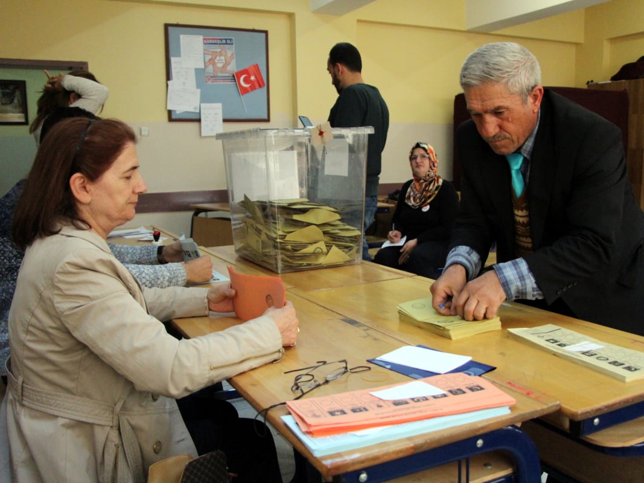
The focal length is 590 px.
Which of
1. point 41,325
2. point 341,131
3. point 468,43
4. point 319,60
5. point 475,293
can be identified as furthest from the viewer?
point 468,43

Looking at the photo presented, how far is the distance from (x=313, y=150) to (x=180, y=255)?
0.67 meters

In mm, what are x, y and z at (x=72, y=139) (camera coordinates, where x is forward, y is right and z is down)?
(1222, -509, -209)

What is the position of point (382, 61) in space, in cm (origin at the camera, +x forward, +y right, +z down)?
(648, 67, -197)

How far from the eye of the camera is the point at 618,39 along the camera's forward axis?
24.2ft

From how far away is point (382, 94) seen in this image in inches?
258

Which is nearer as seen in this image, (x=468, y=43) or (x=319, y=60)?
(x=319, y=60)

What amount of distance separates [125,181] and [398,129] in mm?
5625

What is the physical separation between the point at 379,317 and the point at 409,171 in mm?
5406

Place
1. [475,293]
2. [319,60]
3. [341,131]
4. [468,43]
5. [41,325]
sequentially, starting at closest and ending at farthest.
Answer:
[41,325]
[475,293]
[341,131]
[319,60]
[468,43]

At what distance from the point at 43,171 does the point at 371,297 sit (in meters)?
0.94

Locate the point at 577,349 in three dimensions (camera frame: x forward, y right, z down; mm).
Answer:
(1201, 518, 220)

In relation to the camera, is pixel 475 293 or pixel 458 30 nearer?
pixel 475 293

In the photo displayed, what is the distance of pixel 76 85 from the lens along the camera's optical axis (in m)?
2.51

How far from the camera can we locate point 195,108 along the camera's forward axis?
5557mm

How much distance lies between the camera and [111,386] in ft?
3.91

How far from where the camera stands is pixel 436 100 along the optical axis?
6868 millimetres

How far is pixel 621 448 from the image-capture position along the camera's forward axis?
3.64 ft

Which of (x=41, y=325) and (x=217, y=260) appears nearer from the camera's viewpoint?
(x=41, y=325)

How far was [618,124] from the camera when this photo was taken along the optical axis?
22.1 ft

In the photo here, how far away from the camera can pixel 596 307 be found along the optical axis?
4.99 ft

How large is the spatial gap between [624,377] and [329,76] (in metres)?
5.19

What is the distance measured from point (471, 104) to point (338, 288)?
706 mm
